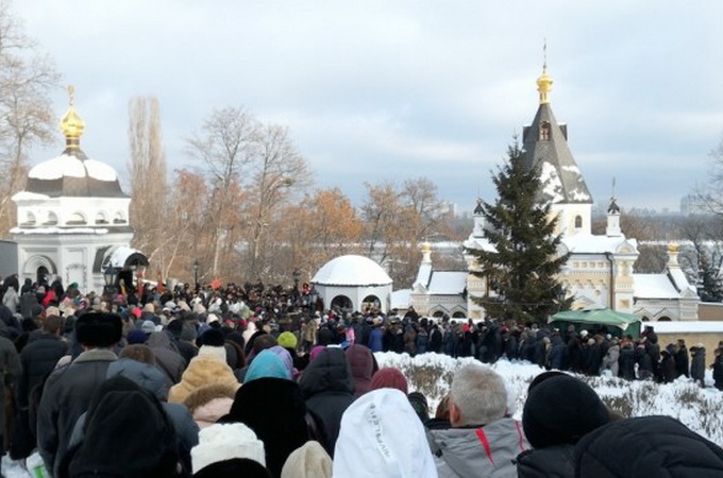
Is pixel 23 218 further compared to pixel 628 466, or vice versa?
pixel 23 218

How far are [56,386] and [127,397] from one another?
2274 millimetres

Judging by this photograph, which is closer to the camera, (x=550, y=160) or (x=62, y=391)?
(x=62, y=391)

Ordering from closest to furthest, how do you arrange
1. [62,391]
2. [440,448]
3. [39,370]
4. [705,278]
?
[440,448]
[62,391]
[39,370]
[705,278]

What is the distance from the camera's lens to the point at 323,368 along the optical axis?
186 inches

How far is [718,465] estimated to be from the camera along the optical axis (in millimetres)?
1764

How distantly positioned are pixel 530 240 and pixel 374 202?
32593 mm

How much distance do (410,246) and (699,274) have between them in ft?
72.5

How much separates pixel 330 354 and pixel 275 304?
1748 cm

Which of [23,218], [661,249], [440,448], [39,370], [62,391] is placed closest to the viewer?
[440,448]

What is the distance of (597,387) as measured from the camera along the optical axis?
45.5 ft

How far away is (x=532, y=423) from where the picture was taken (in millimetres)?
2979

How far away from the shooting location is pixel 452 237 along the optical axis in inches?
2822

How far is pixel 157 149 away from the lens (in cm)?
4844

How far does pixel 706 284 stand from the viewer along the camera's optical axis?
52.2 m

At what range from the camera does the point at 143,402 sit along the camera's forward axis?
2.90m

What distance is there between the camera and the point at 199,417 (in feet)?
14.2

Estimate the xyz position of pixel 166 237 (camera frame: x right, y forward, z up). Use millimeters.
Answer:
(-12912, 47656, 106)

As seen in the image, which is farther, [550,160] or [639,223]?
[639,223]

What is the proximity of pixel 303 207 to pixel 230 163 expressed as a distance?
627 inches

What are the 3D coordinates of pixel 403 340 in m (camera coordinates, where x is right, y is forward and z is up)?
(1.05, 18.06, -2.55)

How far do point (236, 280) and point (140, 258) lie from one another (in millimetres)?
23342

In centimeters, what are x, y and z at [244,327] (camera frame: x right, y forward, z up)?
(-204, 1252, -154)
